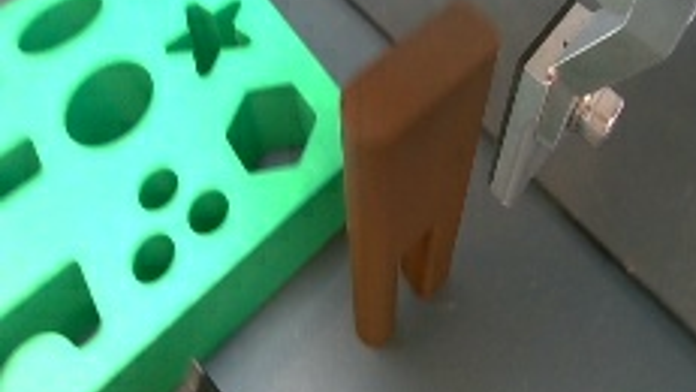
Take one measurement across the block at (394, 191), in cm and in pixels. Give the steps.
Real size ≈ 15.0 cm
Edges: (363, 340), (432, 18)
Size in the image = √((432 − 363)² + (340 − 18)²) = 329 px
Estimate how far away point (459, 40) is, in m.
0.168
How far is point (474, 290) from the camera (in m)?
0.286
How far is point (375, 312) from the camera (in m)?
0.238
